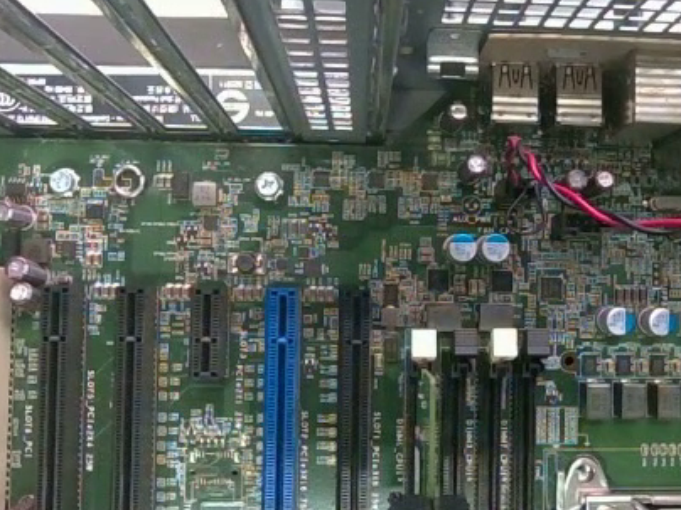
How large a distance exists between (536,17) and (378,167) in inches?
2.49

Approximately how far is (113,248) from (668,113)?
0.16 meters

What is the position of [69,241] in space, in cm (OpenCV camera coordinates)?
(-7.7, -0.4, 19.8)

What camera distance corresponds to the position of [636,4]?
0.472 feet

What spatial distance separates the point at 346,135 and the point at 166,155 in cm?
5.4

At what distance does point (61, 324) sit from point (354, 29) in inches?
5.00

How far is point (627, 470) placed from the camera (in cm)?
18.8

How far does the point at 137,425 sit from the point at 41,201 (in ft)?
0.23

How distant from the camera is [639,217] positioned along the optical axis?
19.3 centimetres

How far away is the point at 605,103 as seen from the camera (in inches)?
7.19

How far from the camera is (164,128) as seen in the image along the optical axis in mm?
191

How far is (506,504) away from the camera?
0.614ft

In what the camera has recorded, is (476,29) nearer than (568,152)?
Yes

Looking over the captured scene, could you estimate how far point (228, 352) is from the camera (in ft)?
0.64

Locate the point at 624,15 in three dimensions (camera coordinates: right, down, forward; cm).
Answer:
(6.6, -5.6, 15.0)

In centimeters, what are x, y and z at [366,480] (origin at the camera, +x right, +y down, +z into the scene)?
(0.8, 6.5, 19.0)

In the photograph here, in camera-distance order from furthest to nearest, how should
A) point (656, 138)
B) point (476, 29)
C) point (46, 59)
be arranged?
point (656, 138) > point (476, 29) > point (46, 59)

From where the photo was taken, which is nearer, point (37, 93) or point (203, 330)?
point (37, 93)

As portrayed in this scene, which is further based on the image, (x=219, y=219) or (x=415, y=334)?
(x=219, y=219)

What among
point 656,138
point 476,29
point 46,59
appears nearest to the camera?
point 46,59

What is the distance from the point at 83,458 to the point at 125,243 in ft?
0.20

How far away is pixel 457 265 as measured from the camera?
7.64 inches

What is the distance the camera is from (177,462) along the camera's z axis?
0.19m
